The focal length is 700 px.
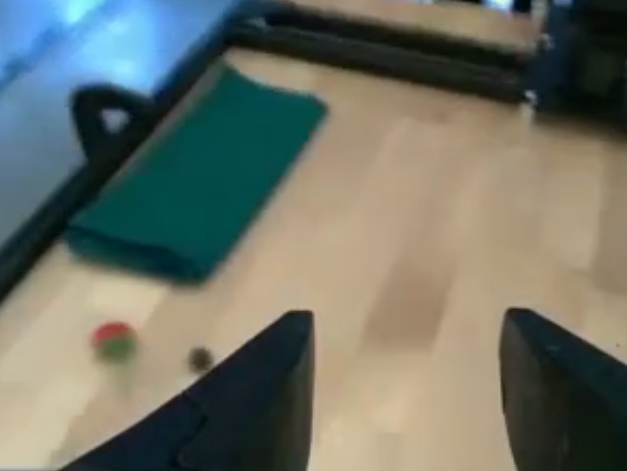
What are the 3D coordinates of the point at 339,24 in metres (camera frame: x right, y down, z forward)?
(0.028, -0.224, 0.732)

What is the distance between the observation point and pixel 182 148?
1.935ft

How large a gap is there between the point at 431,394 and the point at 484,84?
0.342 metres

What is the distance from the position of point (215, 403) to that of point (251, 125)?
0.554m

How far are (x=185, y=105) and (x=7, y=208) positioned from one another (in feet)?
4.500

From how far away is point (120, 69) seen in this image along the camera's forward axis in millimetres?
2308

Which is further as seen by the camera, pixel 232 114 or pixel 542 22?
pixel 542 22

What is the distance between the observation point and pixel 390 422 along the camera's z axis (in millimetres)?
422

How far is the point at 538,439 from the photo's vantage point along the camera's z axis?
8.7 centimetres

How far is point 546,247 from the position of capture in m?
0.521

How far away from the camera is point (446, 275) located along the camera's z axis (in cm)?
50.4

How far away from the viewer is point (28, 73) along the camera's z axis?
7.426 ft

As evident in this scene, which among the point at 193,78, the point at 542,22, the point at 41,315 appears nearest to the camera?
the point at 41,315

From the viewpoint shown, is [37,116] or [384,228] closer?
[384,228]

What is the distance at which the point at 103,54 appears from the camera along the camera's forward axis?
7.758 feet

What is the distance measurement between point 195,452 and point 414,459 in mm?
365

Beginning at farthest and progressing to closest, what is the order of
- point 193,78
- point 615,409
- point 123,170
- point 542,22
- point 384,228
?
point 542,22
point 193,78
point 123,170
point 384,228
point 615,409

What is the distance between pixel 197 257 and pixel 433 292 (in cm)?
16.9

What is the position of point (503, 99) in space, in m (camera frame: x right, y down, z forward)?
(0.183, -0.130, 0.654)

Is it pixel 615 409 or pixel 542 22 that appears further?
pixel 542 22

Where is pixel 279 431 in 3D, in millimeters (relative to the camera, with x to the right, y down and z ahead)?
(-4, 22, 80)

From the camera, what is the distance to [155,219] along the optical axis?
531 mm

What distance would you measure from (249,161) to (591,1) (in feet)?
1.012
